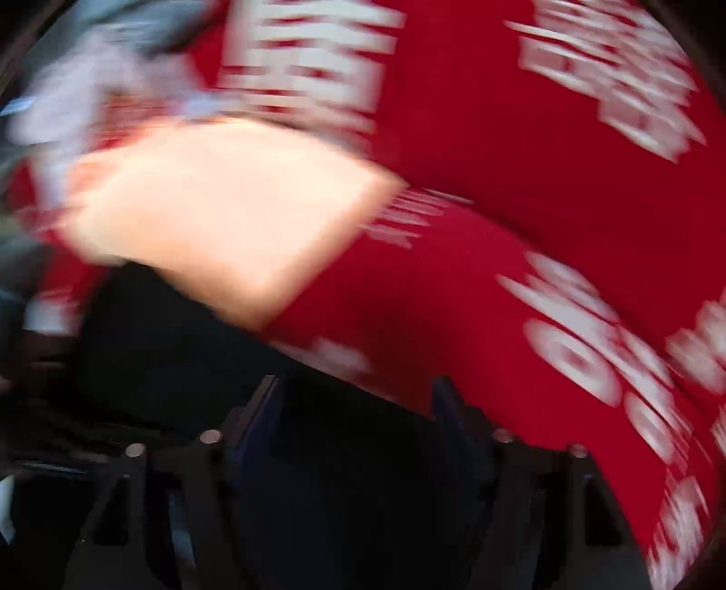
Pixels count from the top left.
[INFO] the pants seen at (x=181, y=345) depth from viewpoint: 162 millimeters
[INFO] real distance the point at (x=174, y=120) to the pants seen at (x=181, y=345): 508 millimeters
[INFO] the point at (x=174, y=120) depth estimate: 367 millimeters
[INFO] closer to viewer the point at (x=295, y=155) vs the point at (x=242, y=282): the point at (x=242, y=282)
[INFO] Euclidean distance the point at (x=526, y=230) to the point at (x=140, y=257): 475 millimeters
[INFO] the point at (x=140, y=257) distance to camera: 234 millimeters
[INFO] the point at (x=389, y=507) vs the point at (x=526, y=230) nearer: the point at (x=389, y=507)
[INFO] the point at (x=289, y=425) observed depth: 144 millimeters
